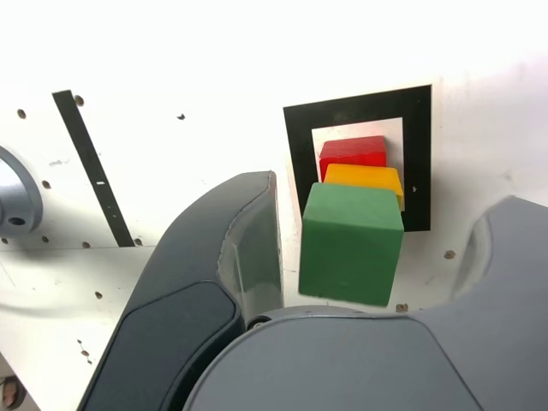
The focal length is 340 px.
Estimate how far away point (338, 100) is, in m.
0.227
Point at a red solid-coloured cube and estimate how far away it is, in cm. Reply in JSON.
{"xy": [364, 150], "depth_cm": 20.8}
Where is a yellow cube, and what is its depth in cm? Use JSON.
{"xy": [362, 175], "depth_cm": 18.5}
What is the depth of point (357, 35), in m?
0.208
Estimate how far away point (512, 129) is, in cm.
21.1
